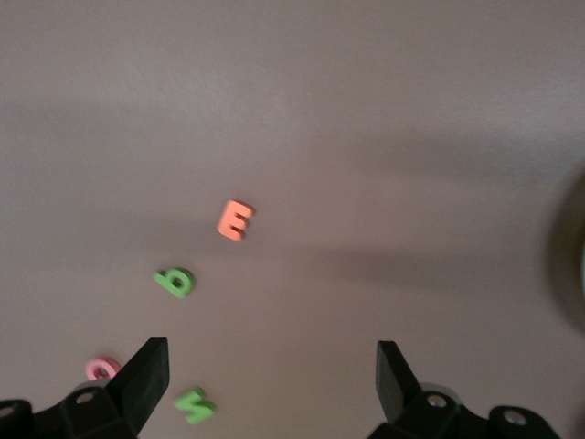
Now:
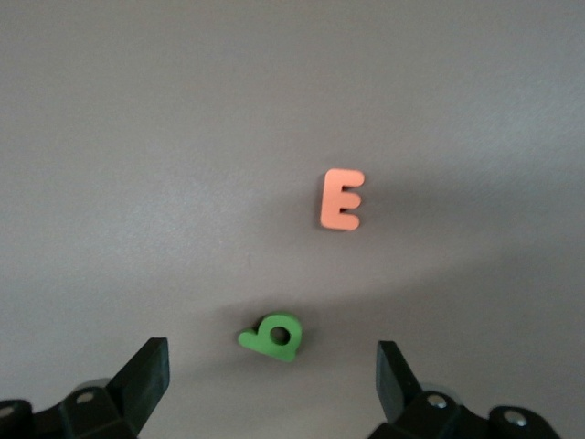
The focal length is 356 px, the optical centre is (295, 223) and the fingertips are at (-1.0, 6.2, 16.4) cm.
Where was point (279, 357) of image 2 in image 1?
[176, 294]
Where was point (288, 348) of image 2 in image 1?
[182, 291]
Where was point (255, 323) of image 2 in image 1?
[165, 269]
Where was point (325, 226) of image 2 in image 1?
[221, 233]
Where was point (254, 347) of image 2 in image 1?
[161, 284]
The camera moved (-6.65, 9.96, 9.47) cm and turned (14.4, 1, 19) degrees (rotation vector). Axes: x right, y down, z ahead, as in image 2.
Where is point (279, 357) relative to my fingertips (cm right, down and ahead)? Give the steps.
In image 1: (176, 294)
Lens distortion: small
Without the rotation = (176, 294) rotated by (-14.4, -1, -19) degrees = (205, 435)
Disparity in y = 435 − 357 = 78 px
Pixels from centre = 435 − 223 = 212 px
Depth = (focal length × move down − pixels from centre × move ahead) ÷ disparity = (356 × 9.96 − 212 × 9.47) ÷ 78 = (3545.76 − 2007.64) ÷ 78 = 1538.12 ÷ 78 = 19.7 cm
Right of the camera = (x − centre x) × depth ÷ focal length = (279 − 295) × 19.7 ÷ 356 = -0.9 cm
Down from the camera = (y − centre y) × depth ÷ focal length = (357 − 223) × 19.7 ÷ 356 = 7.4 cm
Offset = (right, down, depth) − fingertips = (-0.9, 7.4, 19.7) − (-1.0, 6.2, 16.4) = (0.1, 1.2, 3.3) cm
Is that point where the fingertips would close? no
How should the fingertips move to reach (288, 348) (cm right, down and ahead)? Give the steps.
In image 1: (182, 291)
Lens distortion: small
Without the rotation = (182, 291) rotated by (-14.4, -1, -19) degrees = (211, 429)
Disparity in y = 429 − 348 = 81 px
Pixels from centre = 429 − 223 = 206 px
Depth = (focal length × move down − pixels from centre × move ahead) ÷ disparity = (356 × 9.96 − 206 × 9.47) ÷ 81 = (3545.76 − 1950.82) ÷ 81 = 1594.94 ÷ 81 = 19.7 cm
Right of the camera = (x − centre x) × depth ÷ focal length = (288 − 295) × 19.7 ÷ 356 = -0.4 cm
Down from the camera = (y − centre y) × depth ÷ focal length = (348 − 223) × 19.7 ÷ 356 = 6.9 cm
Offset = (right, down, depth) − fingertips = (-0.4, 6.9, 19.7) − (-1.0, 6.2, 16.4) = (0.6, 0.7, 3.3) cm
Is that point where the fingertips would close? no
